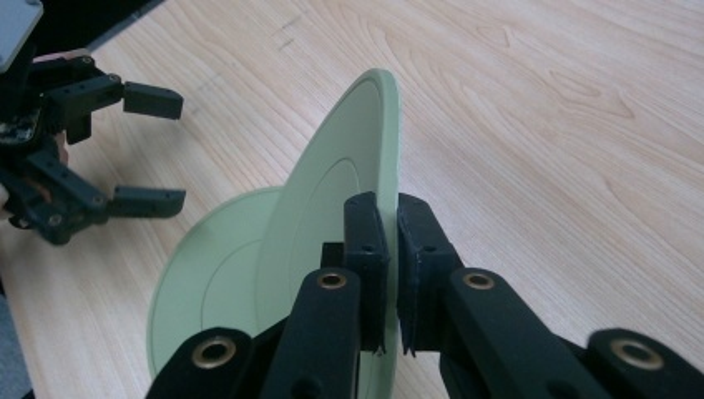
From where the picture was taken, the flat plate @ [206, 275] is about 23.5 centimeters away.
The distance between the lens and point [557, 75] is 25.5 centimeters.
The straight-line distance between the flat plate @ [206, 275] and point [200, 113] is 14.7 centimeters.
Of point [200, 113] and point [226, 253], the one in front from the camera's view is point [226, 253].
